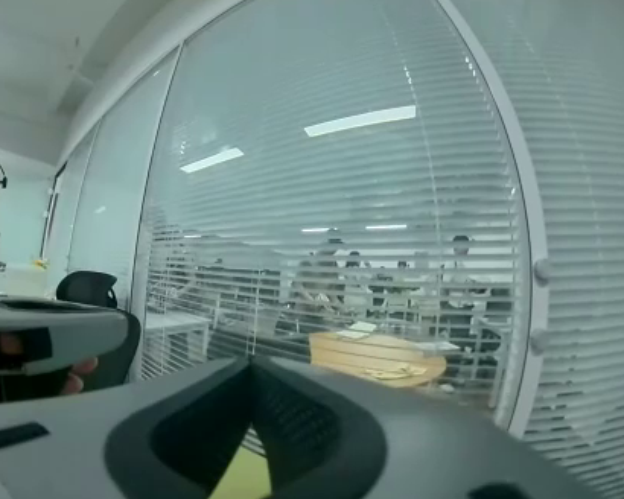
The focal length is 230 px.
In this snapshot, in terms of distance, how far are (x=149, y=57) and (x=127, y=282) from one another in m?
1.435

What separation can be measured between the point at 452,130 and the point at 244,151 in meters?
0.475

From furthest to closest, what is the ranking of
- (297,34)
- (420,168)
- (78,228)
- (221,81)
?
1. (78,228)
2. (221,81)
3. (297,34)
4. (420,168)

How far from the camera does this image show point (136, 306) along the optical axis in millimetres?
648

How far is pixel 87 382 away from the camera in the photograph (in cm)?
47.1

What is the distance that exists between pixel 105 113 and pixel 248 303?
1.923 meters

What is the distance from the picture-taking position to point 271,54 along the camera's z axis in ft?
1.881

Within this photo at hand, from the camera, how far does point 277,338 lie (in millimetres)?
468

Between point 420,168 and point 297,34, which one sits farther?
point 297,34

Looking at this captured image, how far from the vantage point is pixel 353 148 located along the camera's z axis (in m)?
0.454

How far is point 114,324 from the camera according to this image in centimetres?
10.9

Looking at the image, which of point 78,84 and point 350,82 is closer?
point 350,82

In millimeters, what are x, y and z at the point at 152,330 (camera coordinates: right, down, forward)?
(-511, 280, 617)

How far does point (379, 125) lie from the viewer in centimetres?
44.0

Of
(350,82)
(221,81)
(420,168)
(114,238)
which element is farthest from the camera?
(114,238)

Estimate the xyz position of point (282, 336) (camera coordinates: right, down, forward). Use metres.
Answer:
(-0.057, 0.184, 0.465)

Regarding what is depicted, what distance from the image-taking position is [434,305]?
374 millimetres

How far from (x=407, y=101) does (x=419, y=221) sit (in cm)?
24.9

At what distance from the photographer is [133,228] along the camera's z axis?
701 mm

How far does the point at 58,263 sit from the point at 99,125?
119.8 centimetres

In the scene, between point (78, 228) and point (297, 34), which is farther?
point (78, 228)

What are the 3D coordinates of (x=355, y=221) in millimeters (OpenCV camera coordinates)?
(82, -52, 439)

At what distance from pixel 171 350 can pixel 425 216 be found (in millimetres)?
737
